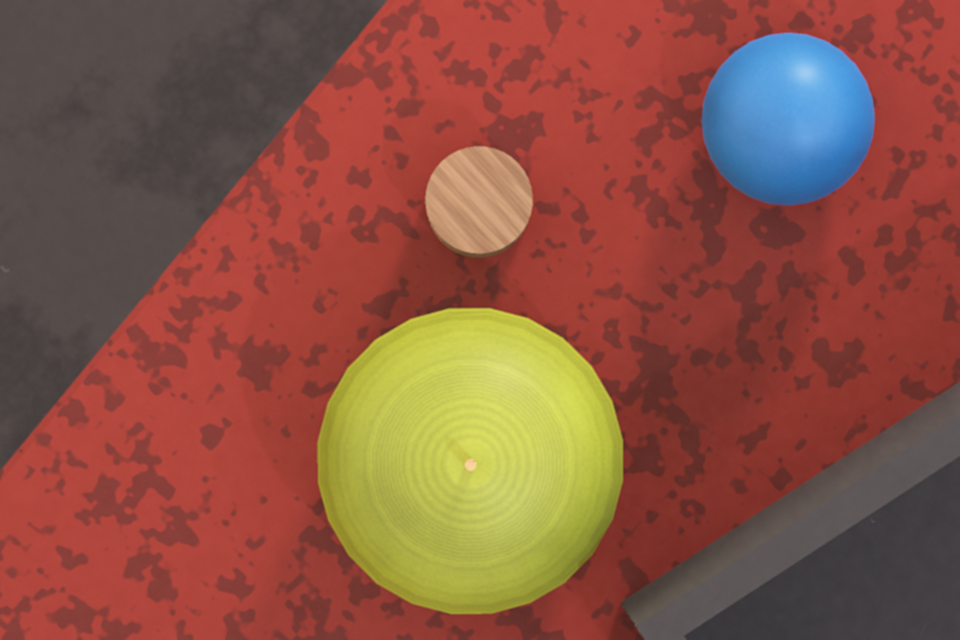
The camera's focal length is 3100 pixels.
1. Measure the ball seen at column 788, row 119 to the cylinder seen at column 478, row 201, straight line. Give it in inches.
~3.1 in
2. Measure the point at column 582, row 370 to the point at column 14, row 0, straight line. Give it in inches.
~32.0 in
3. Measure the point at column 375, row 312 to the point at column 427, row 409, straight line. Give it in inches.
~2.8 in
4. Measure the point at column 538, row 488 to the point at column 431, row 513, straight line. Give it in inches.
~1.0 in
